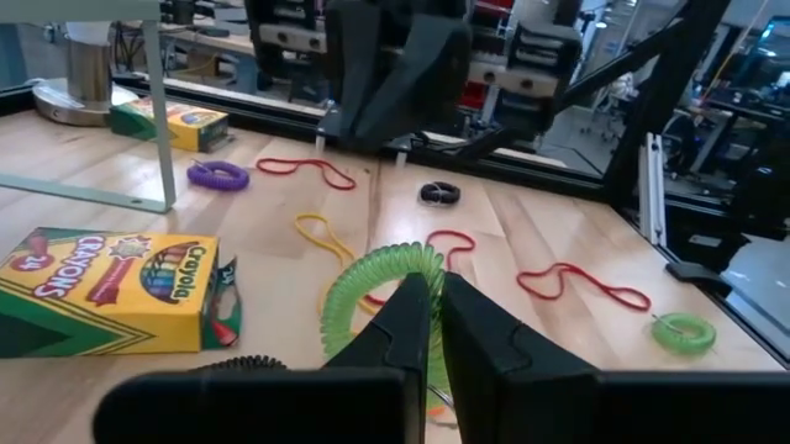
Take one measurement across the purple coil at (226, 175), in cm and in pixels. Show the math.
Physical span: about 5.3 cm
Endpoints: (188, 174), (248, 177)
Span in pixels = sqrt((248 - 188)^2 + (177 - 174)^2) = 60 px
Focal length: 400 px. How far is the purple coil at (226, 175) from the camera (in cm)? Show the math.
Depth = focal length * physical span / span in pixels = 400 * 5.3 / 60 = 35.3 cm
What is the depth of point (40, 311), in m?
0.180
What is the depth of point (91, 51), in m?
0.424
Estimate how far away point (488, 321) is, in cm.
7.5
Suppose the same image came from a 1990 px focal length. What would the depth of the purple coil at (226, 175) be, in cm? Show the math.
Depth = focal length * physical span / span in pixels = 1990 * 5.3 / 60 = 175.8 cm
